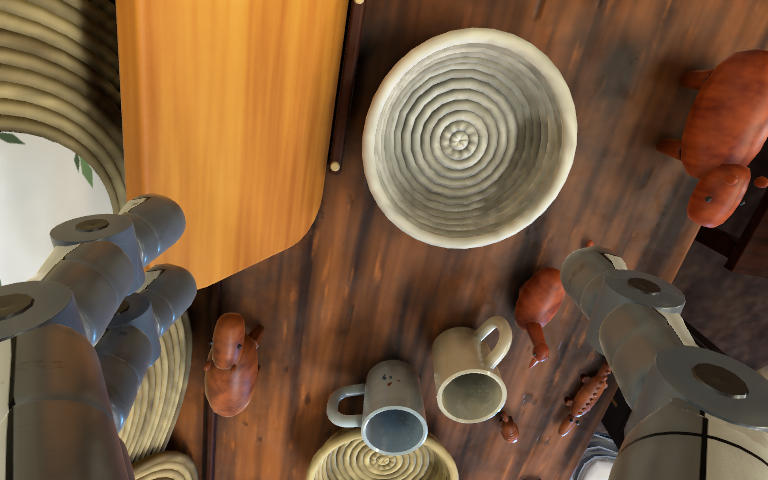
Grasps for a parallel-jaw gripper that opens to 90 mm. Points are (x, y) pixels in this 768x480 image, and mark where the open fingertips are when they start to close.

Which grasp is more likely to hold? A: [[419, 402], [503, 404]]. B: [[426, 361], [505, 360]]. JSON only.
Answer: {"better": "B", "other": "slips"}

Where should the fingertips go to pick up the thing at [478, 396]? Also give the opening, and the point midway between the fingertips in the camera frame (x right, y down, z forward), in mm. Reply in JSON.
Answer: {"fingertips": [[423, 359], [511, 363]], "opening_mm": 83, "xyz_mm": [79, 114, 389]}

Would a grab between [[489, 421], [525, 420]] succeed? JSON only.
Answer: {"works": true}

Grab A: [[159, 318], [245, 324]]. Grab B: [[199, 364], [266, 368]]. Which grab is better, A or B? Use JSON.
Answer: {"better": "B", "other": "off_balance"}

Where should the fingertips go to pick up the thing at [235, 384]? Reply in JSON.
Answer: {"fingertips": [[188, 360], [274, 374]]}

